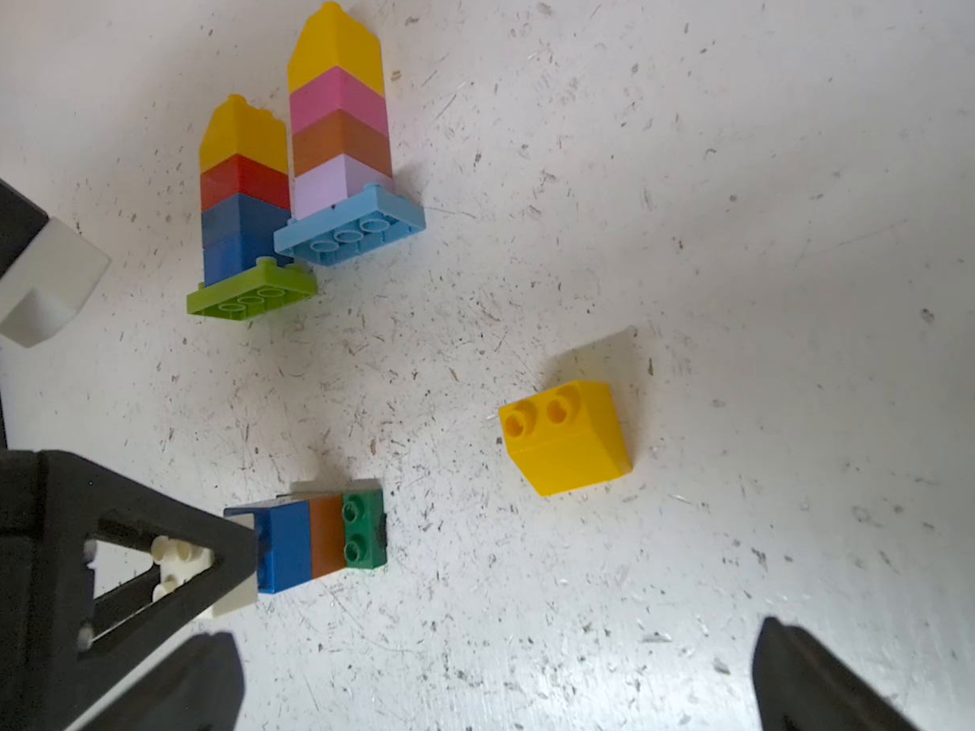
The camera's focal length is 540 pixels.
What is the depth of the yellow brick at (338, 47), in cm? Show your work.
Real size ≈ 4.0 cm
Edges: (296, 46), (380, 49)
Size in pixels = √((380 − 296)² + (49 − 46)²) = 84 px
Distance = focal length × real size ÷ size in pixels = 540 × 4.0 ÷ 84 = 25.7 cm
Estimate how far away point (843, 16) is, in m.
0.168
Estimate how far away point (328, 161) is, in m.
0.233
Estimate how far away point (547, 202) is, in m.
0.216
